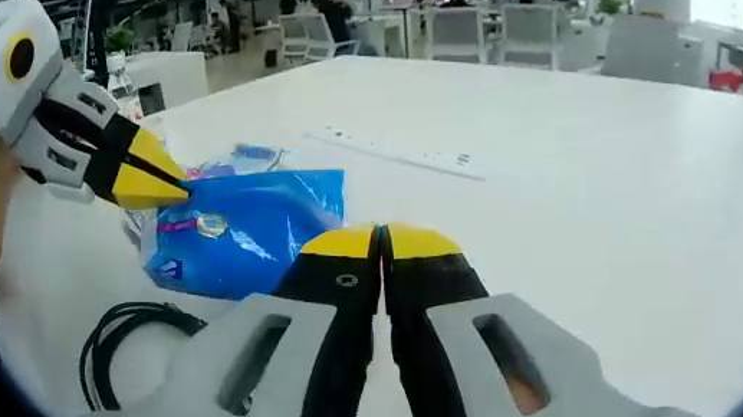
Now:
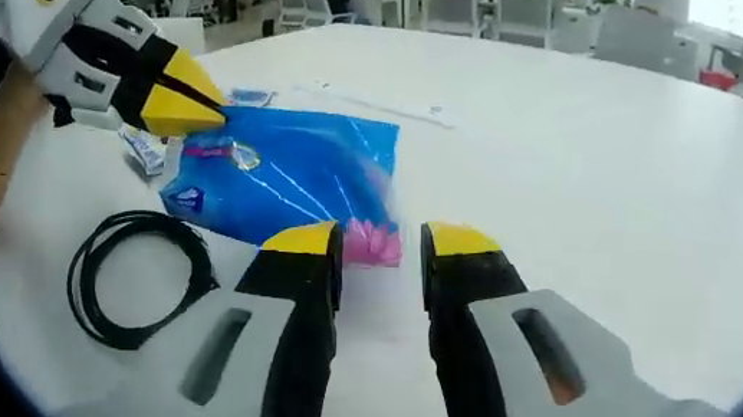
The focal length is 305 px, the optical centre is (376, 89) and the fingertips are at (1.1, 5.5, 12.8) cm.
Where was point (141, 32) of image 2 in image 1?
[104, 110]
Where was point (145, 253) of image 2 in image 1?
[151, 345]
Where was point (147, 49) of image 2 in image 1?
[111, 128]
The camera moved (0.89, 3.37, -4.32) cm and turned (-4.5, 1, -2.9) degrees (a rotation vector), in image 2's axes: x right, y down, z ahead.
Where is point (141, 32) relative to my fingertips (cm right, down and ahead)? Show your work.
In image 1: (104, 110)
Lens distortion: too large to triangulate
Depth: about 14.3 cm
Right of the camera: about -14.4 cm
Down from the camera: about -3.5 cm
Offset = (right, down, depth) - fingertips = (-14.4, -3.5, 14.3) - (1.1, 5.5, 12.8) = (-15.5, -9.0, 1.5) cm
Would closing now pinch that exact spot? no
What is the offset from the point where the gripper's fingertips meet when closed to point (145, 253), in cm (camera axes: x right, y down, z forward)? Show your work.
In image 1: (151, 345)
Lens distortion: too large to triangulate
Depth: about 16.4 cm
Right of the camera: about -18.4 cm
Down from the camera: about 13.1 cm
Offset = (right, down, depth) - fingertips = (-18.4, 13.1, 16.4) - (1.1, 5.5, 12.8) = (-19.5, 7.6, 3.6) cm
Would closing now pinch that exact spot? no
